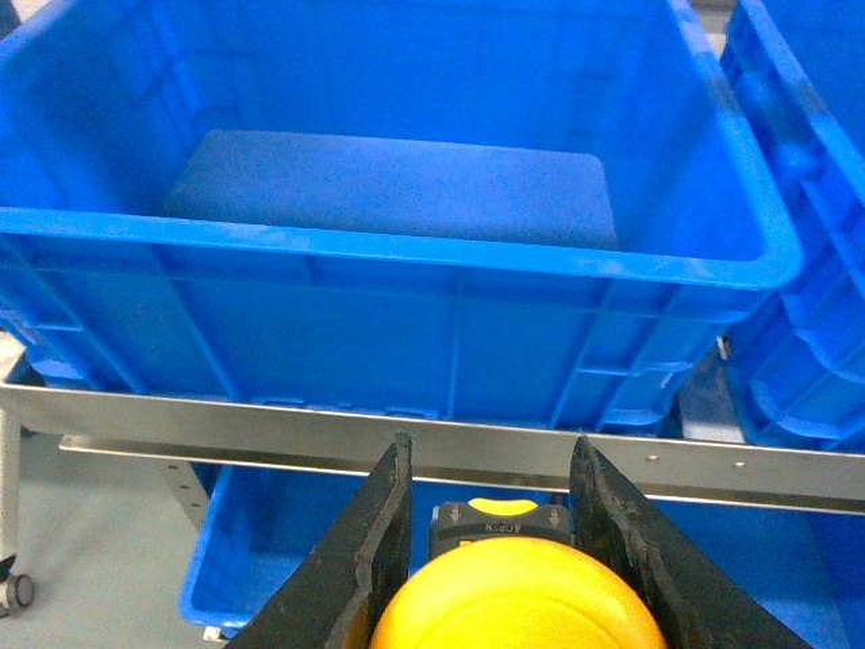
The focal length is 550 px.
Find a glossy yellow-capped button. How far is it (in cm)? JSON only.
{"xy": [514, 601], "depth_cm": 6.5}
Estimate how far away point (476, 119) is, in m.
0.536
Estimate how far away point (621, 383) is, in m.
0.294
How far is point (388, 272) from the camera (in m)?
0.233
